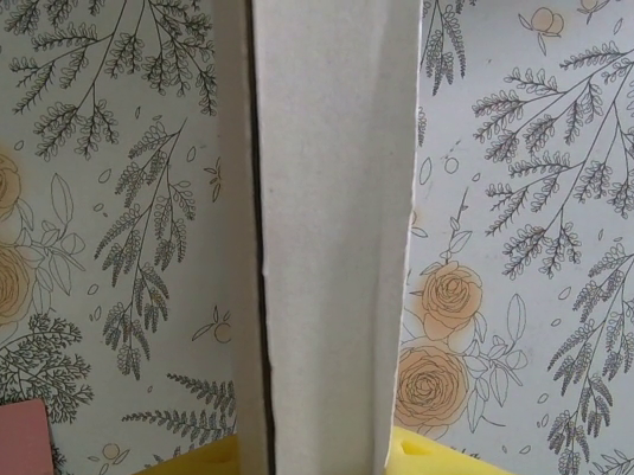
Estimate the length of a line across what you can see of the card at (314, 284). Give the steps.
True size ≈ 1.9 cm
Edge pixels: (264, 284), (403, 284)
Size in pixels = 403 - 264 = 139 px
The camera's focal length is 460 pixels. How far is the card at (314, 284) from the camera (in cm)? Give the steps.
Depth = focal length · true size / size in pixels = 460 · 1.9 / 139 = 6.3 cm
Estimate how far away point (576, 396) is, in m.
0.20
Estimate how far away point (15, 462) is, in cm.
19.3
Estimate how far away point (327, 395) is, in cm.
6.5
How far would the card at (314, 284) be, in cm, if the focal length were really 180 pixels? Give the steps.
Depth = focal length · true size / size in pixels = 180 · 1.9 / 139 = 2.5 cm
